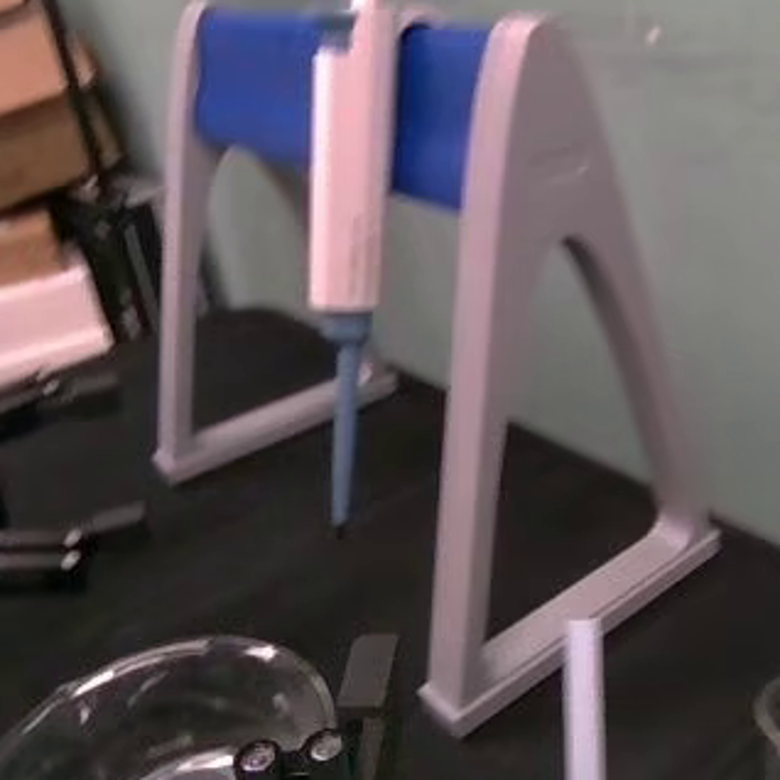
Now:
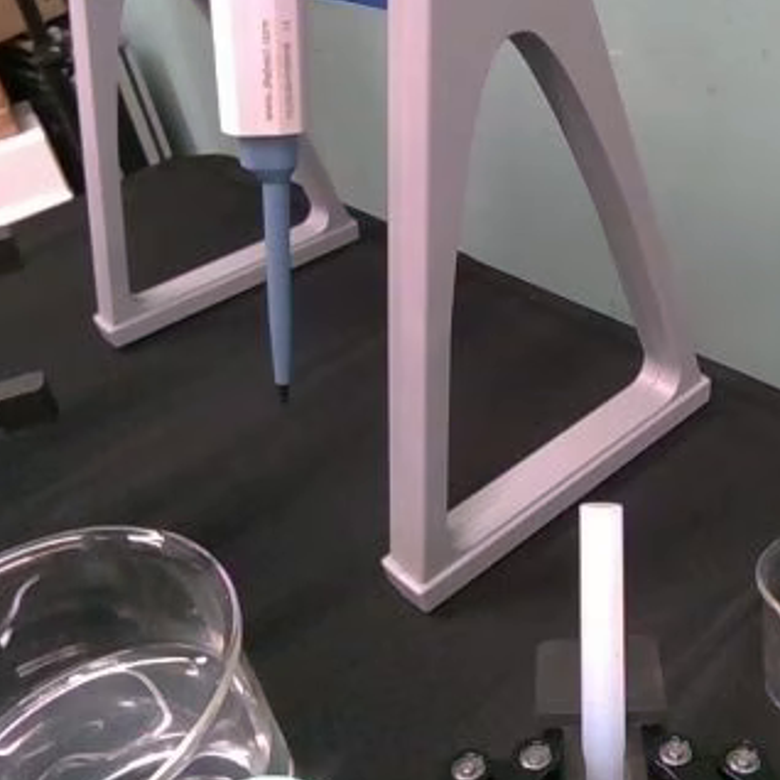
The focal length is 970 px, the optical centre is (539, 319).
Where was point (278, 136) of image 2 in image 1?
[358, 309]
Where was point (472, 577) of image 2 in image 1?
[502, 707]
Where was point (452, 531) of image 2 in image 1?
[486, 662]
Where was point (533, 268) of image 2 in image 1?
[549, 421]
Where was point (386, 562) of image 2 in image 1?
[425, 689]
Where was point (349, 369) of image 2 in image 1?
[389, 512]
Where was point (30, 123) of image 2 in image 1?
[73, 264]
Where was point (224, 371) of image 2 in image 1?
[274, 509]
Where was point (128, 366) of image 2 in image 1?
[185, 501]
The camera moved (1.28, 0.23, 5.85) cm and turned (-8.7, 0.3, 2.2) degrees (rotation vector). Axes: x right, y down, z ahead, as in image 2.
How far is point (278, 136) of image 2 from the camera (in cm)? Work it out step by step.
Match in image 1: (358, 309)
Lens distortion: small
Without the rotation = (358, 309) rotated by (8.7, -0.3, -2.2) degrees = (347, 167)
Parallax in x = 347 - 278 = 69 px
Pixels from centre = 347 - 539 = -192 px
Depth = (focal length * move right - pixels from centre * move ahead) / parallax = (970 * 1.28 - (-192) * 5.85) / 69 = (1241.6 - (-1123.2)) / 69 = 2364.8 / 69 = 34.3 cm
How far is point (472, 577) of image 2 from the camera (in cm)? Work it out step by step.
Match in image 1: (502, 707)
Lens distortion: small
Without the rotation = (502, 707) rotated by (8.7, -0.3, -2.2) degrees = (510, 546)
Parallax in x = 510 - 472 = 38 px
Pixels from centre = 510 - 539 = -29 px
Depth = (focal length * move right - pixels from centre * move ahead) / parallax = (970 * 1.28 - (-29) * 5.85) / 38 = (1241.6 - (-169.65)) / 38 = 1411.25 / 38 = 37.1 cm
